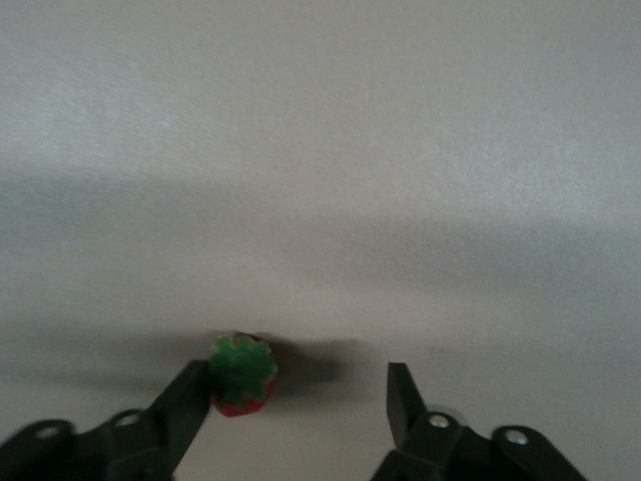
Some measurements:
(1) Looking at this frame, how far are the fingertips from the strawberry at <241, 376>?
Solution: Approximately 0.028 m
